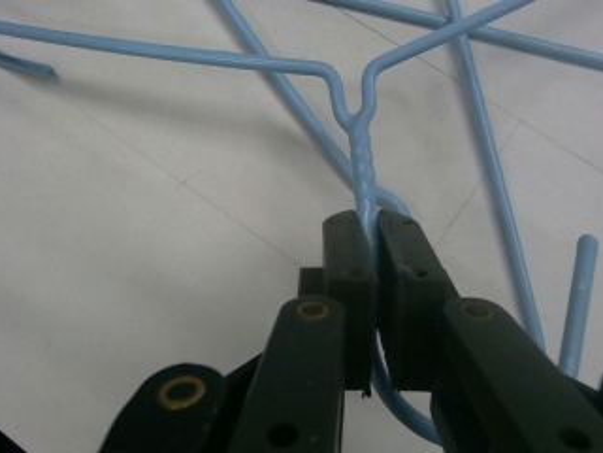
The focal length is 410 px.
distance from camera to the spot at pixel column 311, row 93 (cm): 16
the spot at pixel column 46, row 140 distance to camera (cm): 17
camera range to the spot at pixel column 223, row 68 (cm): 16
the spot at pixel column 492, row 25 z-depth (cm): 15
